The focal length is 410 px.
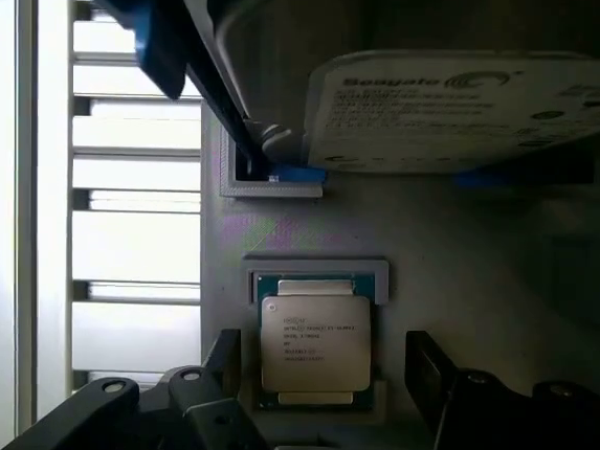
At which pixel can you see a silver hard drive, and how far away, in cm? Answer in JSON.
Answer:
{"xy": [459, 107], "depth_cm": 6.8}

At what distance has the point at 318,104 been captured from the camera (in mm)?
67

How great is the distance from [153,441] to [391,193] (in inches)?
4.65

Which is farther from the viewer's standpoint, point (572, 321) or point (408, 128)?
point (572, 321)

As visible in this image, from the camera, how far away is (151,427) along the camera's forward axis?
0.09 m

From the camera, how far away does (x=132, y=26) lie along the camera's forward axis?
0.04 meters

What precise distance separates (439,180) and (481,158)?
4.5 centimetres

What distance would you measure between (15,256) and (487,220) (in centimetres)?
19.4

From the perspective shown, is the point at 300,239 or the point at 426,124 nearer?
the point at 426,124

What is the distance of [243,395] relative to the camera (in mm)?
159

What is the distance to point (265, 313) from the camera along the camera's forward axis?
0.15 metres

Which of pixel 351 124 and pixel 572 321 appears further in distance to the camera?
pixel 572 321

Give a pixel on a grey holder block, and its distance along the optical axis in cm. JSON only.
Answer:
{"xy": [379, 280], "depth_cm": 15.6}

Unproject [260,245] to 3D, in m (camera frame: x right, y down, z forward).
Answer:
(-0.016, 0.008, 0.164)

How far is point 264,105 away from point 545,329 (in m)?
0.16

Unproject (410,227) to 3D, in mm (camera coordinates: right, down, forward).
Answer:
(44, 1, 166)

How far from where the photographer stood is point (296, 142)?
0.10 metres

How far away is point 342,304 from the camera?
0.15 meters

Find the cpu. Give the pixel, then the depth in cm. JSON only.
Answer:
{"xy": [314, 344], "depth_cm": 15.2}

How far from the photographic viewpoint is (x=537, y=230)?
166 millimetres
